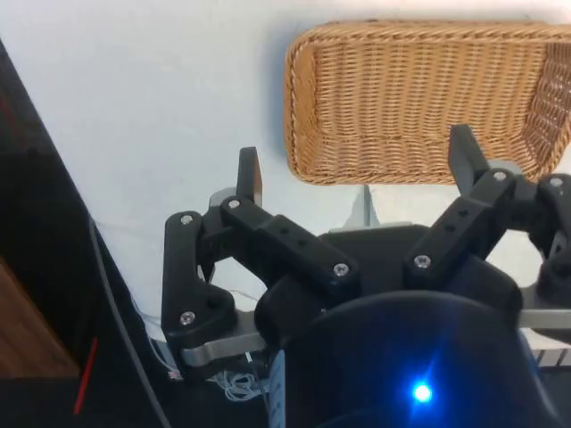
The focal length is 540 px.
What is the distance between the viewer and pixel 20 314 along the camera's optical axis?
0.996 metres

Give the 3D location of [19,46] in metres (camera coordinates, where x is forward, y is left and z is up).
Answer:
(0.573, 0.281, 0.186)

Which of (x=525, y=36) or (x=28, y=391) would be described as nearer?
(x=525, y=36)

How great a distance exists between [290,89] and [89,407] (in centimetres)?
88.8

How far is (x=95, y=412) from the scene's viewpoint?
1.124 meters

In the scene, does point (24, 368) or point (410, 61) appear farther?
point (24, 368)

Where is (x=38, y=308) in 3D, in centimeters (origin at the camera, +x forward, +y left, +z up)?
(105.9, 48.1, -16.3)

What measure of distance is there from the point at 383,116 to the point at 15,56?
15.83 inches

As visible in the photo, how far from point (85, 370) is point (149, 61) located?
0.816 m

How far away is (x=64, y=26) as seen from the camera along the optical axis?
0.557 m

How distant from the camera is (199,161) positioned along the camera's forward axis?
0.678 metres

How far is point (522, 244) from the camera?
77.4 cm

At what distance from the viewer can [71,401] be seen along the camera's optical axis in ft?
3.725

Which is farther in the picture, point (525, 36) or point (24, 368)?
point (24, 368)

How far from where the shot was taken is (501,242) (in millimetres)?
772

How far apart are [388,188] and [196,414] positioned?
668 millimetres

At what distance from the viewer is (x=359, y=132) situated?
62.8 cm
